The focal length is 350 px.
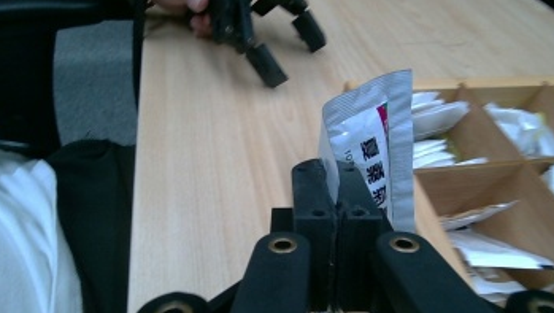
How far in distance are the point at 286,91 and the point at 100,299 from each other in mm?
225

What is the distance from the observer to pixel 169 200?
0.789ft

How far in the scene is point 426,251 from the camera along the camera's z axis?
2.57 inches

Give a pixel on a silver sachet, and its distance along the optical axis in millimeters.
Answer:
(372, 159), 105 millimeters

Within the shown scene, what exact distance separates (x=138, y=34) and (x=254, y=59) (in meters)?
0.137

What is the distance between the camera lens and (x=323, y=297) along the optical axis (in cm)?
7.9

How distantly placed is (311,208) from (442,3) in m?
0.535

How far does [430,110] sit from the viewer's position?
0.214 m

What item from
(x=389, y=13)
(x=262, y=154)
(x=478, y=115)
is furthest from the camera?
(x=389, y=13)

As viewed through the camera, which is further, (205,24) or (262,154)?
(205,24)

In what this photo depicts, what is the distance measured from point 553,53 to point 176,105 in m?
0.469

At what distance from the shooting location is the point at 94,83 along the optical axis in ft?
3.944

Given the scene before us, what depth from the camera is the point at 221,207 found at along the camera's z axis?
239mm

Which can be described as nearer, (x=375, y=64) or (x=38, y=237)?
(x=38, y=237)

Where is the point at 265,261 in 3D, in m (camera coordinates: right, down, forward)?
(-0.002, 0.020, 0.065)

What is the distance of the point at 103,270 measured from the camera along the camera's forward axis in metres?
0.242

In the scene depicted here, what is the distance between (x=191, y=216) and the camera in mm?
233

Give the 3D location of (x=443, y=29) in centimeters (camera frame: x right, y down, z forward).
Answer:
(22.0, -16.8, 44.6)
